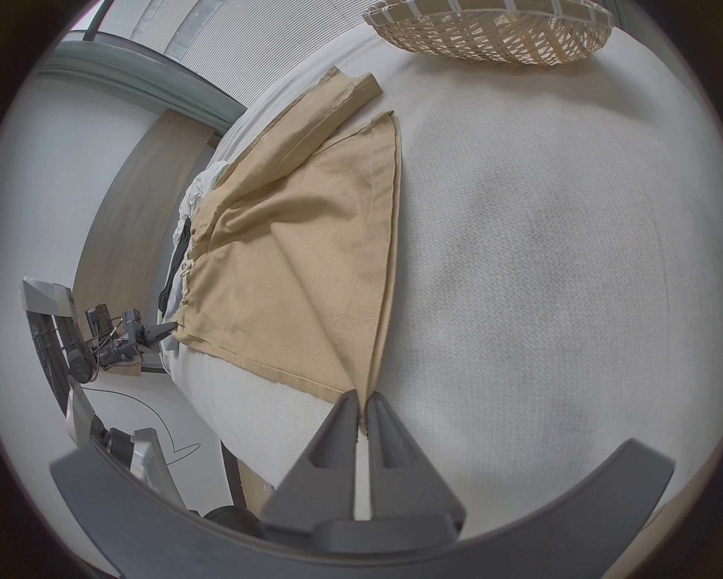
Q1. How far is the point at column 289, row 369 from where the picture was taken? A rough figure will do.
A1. 14 centimeters

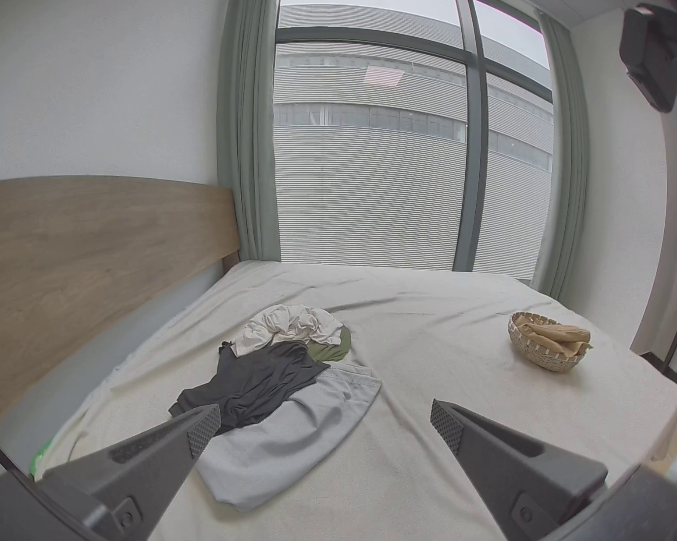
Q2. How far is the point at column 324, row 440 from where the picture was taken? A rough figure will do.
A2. 32 centimeters

